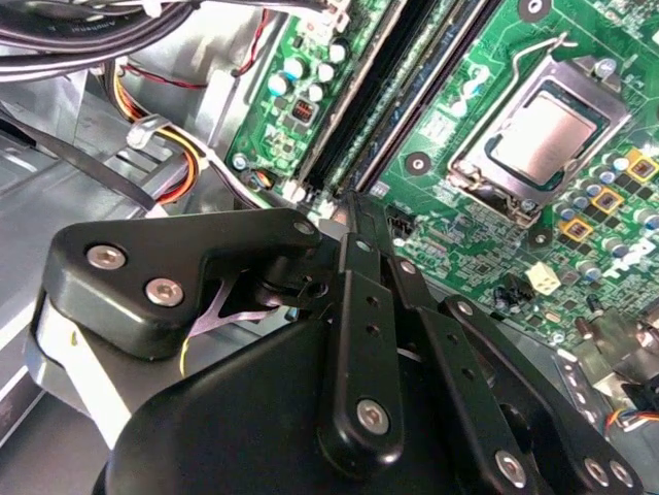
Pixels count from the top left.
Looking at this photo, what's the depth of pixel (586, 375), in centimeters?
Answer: Around 22.9 cm.
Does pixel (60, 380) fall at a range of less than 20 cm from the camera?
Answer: Yes.
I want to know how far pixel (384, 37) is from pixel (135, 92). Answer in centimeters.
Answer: Around 12.7 cm.
